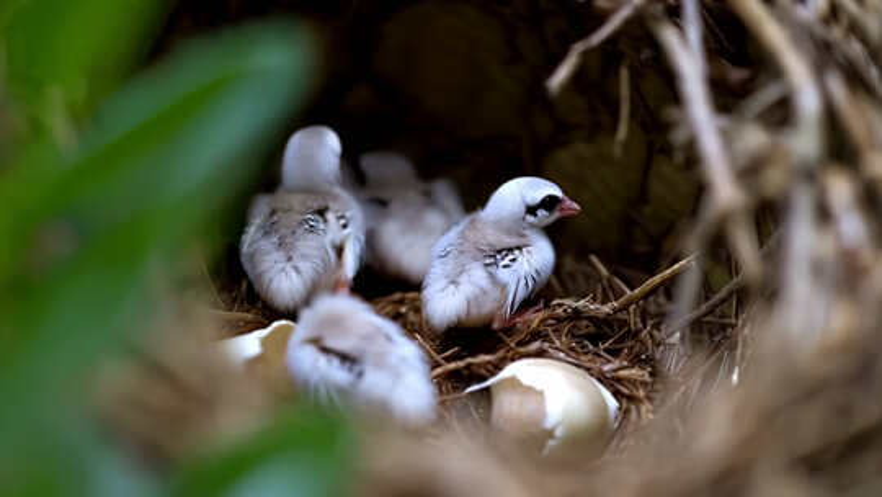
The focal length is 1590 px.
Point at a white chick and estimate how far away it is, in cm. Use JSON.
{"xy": [304, 226], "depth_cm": 53.4}
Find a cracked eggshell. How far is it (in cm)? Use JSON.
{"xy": [551, 406], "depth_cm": 45.2}
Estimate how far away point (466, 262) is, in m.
0.52
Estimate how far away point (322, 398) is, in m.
0.44
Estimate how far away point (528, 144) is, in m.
0.61
